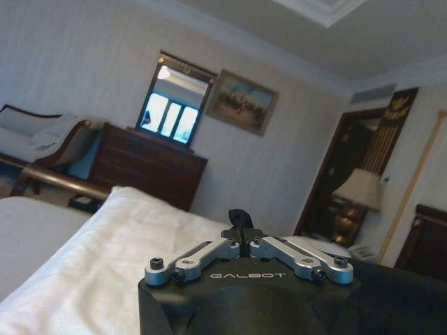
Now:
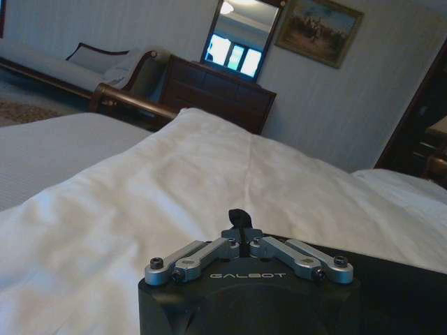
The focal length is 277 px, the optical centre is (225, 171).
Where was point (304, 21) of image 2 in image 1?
[230, 96]
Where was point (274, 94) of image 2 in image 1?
[206, 160]
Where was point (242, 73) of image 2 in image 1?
[176, 140]
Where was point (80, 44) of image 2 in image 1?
[5, 105]
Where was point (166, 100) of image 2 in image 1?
[99, 168]
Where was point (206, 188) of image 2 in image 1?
[126, 307]
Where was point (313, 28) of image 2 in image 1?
[239, 102]
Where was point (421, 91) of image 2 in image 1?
[328, 156]
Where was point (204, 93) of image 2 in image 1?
[138, 158]
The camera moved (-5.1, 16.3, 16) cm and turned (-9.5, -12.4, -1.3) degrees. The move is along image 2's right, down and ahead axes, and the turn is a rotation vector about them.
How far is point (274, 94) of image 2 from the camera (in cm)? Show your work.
Same point in image 1: (206, 160)
Lens distortion: small
Corrected for the turn = (206, 160) rotated by (9.5, 12.4, 1.3) degrees = (267, 113)
Disparity in y = 113 − 94 = 19 px
Pixels from centre = 113 − 171 = -58 px
Depth = (focal length × move down − pixels from centre × move ahead) ÷ disparity = (277 × 16.3 − (-58) × 16) ÷ 19 = (4515.1 − (-928)) ÷ 19 = 5443.1 ÷ 19 = 286.5 cm
